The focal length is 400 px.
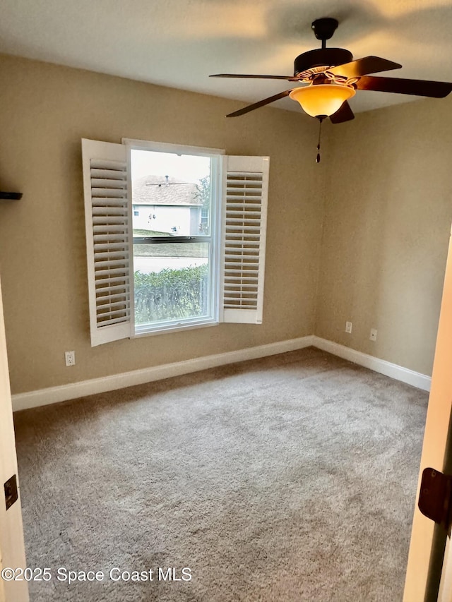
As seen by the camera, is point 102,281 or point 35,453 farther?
point 102,281

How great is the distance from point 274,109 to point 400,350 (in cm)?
260

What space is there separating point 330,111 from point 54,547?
8.23ft

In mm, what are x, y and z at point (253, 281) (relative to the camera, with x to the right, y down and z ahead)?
(262, -191, 3854)

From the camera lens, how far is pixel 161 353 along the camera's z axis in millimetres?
3689

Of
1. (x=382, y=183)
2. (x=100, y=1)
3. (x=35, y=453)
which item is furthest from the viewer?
(x=382, y=183)

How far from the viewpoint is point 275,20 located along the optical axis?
2.05 m

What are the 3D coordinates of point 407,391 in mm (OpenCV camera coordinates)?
(1610, 803, 3551)

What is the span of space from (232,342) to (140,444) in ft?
5.44

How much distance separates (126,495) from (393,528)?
1.39 metres

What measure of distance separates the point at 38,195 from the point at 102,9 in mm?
1343

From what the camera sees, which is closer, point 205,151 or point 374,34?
point 374,34

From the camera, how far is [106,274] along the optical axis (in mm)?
3092

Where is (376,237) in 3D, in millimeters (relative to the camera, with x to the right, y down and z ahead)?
(1455, -616, 3873)

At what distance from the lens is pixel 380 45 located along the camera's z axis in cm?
232

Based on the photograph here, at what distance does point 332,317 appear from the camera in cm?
443

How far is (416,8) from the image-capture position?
6.18 feet

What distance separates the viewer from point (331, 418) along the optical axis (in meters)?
3.06

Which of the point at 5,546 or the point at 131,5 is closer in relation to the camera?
the point at 5,546

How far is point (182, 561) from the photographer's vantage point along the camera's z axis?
1781mm

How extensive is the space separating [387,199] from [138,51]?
2.46 meters

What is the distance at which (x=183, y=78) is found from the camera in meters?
3.01

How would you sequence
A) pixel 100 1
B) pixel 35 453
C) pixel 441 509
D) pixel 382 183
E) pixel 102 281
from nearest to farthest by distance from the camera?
pixel 441 509, pixel 100 1, pixel 35 453, pixel 102 281, pixel 382 183
